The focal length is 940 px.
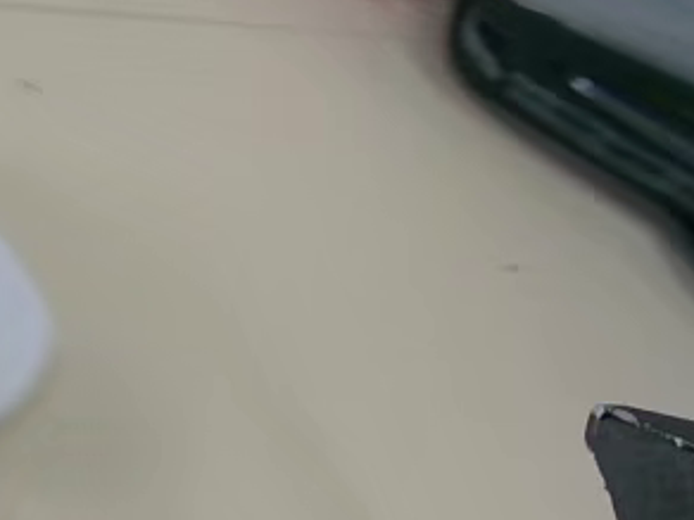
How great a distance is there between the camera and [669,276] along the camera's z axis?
31.5cm

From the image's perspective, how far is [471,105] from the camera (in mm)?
342

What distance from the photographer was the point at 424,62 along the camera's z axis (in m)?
0.350

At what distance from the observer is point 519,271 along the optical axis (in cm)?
28.9

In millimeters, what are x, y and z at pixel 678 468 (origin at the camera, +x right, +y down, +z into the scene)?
(30, 19, 89)

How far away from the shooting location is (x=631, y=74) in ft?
1.168

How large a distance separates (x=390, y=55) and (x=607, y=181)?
0.087 metres

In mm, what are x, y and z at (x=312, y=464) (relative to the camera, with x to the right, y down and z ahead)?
(-7, 44, 198)

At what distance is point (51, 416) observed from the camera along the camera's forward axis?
176mm

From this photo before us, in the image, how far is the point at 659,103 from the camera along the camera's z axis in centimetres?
35.6

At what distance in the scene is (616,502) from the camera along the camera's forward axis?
10.0 centimetres

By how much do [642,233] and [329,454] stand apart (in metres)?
0.170

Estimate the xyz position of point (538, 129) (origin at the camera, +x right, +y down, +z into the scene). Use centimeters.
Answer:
(6.8, -4.6, 35.8)

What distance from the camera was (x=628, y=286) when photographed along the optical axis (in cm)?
30.5
